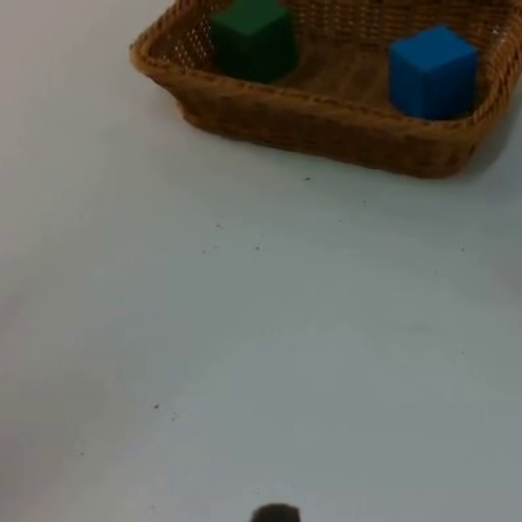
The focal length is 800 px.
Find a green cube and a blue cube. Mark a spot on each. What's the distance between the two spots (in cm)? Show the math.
Green cube: at (253, 38), depth: about 65.0 cm
Blue cube: at (432, 65), depth: about 60.5 cm
Gap in the image plane: about 14.3 cm
Depth gap = 65.0 - 60.5 = 4.5 cm
Straight-line distance = sqrt(gap in the image plane^2 + depth gap^2) = sqrt(14.3^2 + 4.5^2) = 15.0 cm
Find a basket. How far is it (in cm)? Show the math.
Pixel: (329, 109)
Edges: (164, 88), (513, 88)
Apparent span = 513 - 164 = 349 px
Real span: about 26.3 cm
Depth = focal length * real span / apparent span = 800 * 26.3 / 349 = 60.3 cm
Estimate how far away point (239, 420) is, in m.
0.479
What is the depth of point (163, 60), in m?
0.653
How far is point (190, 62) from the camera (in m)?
0.683
